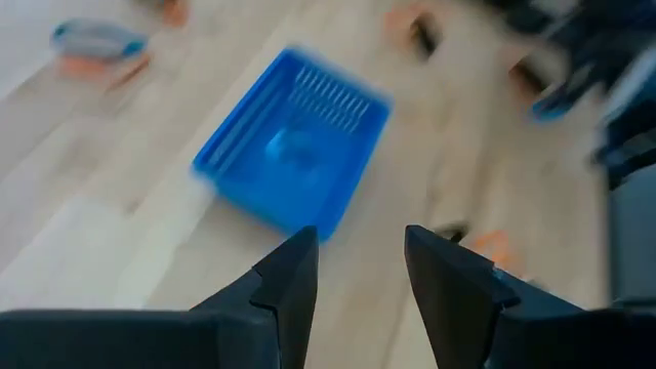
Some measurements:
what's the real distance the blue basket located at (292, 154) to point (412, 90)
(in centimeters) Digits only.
18.4
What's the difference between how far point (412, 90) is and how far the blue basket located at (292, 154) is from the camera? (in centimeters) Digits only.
8.6
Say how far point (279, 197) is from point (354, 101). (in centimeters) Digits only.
11.7
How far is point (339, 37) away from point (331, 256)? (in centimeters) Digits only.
27.4
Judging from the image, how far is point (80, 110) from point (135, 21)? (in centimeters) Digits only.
11.7
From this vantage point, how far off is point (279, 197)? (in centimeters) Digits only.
30.0
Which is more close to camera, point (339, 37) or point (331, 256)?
point (331, 256)
